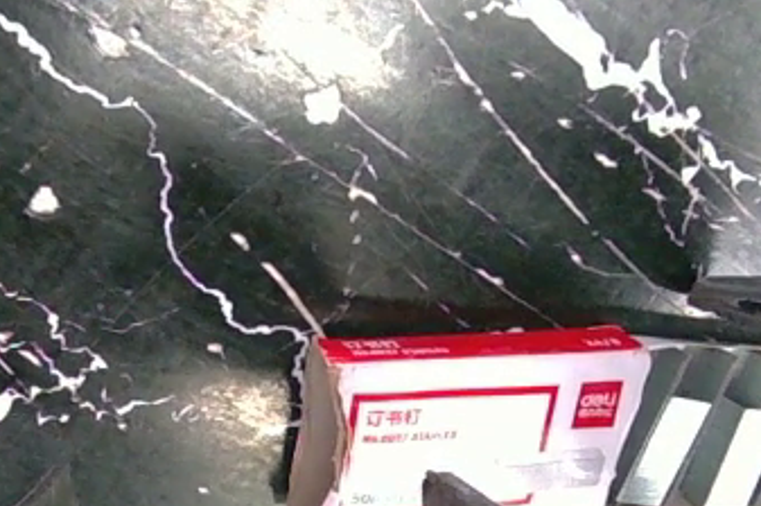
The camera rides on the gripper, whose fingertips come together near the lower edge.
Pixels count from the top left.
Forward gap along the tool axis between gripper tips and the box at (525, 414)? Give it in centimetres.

2.2 centimetres

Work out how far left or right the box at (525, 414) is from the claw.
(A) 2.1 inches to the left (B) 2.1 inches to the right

(B)

